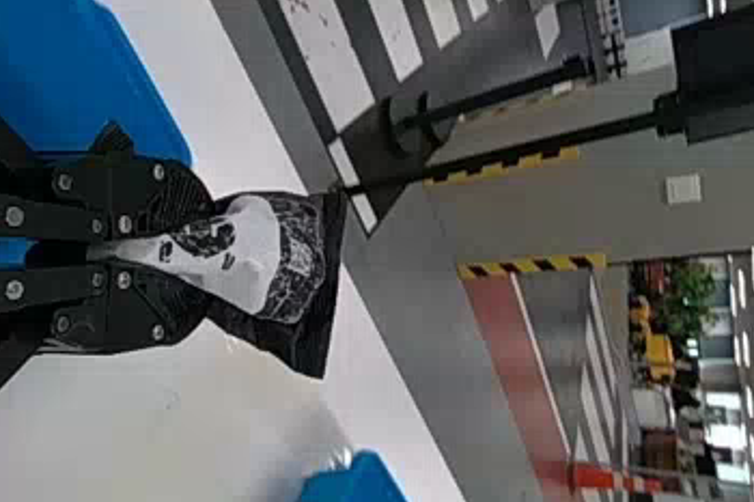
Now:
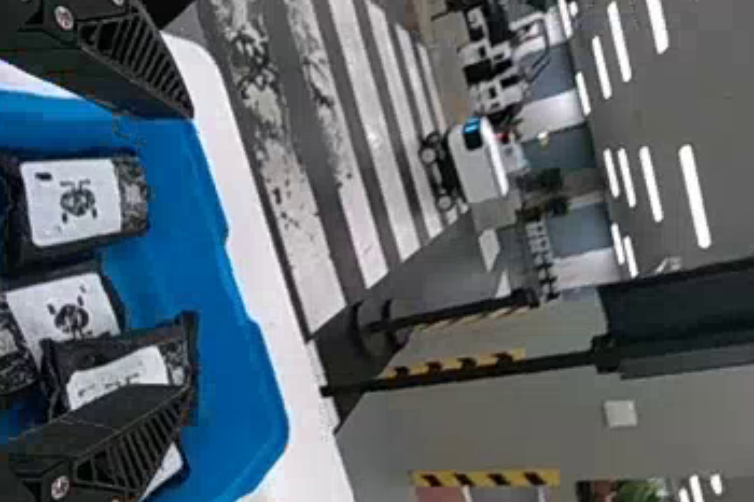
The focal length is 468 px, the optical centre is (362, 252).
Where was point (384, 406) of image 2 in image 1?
[427, 200]
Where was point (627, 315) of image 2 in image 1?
[700, 59]
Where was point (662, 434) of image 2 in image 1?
[728, 207]
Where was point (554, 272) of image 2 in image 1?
[625, 55]
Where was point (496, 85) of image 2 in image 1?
out of view
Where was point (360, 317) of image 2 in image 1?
[393, 113]
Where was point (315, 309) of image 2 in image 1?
[339, 107]
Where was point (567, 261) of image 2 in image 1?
[642, 39]
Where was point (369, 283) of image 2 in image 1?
[401, 75]
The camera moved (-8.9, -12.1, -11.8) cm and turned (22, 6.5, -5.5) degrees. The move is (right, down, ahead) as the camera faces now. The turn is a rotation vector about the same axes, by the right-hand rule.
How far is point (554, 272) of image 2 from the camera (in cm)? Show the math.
Match in image 1: (625, 55)
Lens distortion: small
Without the rotation = (625, 55) rotated by (-22, -6.5, 5.5) degrees = (551, 270)
Parallax in x = 551 − 554 = -3 px, too small to triangulate
Depth by eye ≈ 1168.5 cm
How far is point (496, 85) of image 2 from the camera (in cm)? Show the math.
Match in image 1: out of view, so can't triangulate
Depth by eye ≈ 881.3 cm
